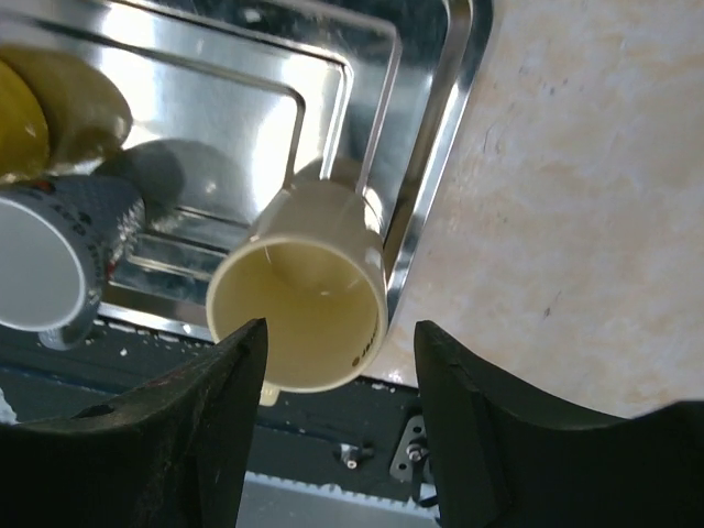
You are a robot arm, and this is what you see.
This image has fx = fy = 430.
Between point (241, 294) and point (498, 249), which is nearer the lens? Return JSON. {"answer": "point (241, 294)"}
How much distance separates the camera from the cream cup at (303, 315), in cm? Return JSON. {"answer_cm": 24.9}
Which has the lower depth value, point (648, 241) or point (277, 503)? Return JSON. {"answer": "point (648, 241)"}
How far does point (498, 249) sit from the cream cup at (303, 315), in cm? Return JSON. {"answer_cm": 13.1}
Looking at this photo, is point (681, 124) farther from the camera than point (570, 389)? Return JSON. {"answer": false}
Distance of point (532, 190) from the lens, in cm? Return JSON. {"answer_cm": 25.9}
How far is it from point (277, 503) over to point (532, 190), in cm? Return JSON. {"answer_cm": 32.9}
